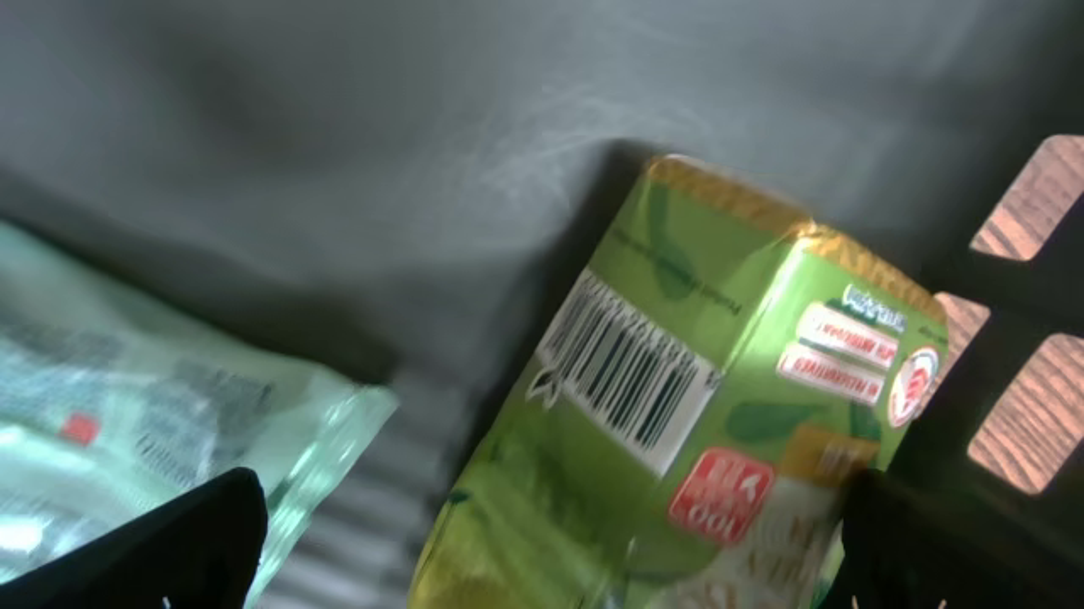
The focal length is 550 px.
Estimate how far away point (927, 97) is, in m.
0.115
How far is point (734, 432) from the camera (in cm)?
7.6
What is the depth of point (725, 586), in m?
0.079
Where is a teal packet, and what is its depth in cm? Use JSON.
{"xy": [148, 405], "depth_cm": 10.0}
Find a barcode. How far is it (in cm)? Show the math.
Position in the image: (637, 381)
Edges: (590, 416), (657, 327)
Apparent span = sqrt((657 - 590)^2 + (416 - 327)^2) = 111 px
Real span ≈ 1.7 cm
Distance from the camera = focal length * real span / apparent span = 550 * 1.7 / 111 = 8.4 cm
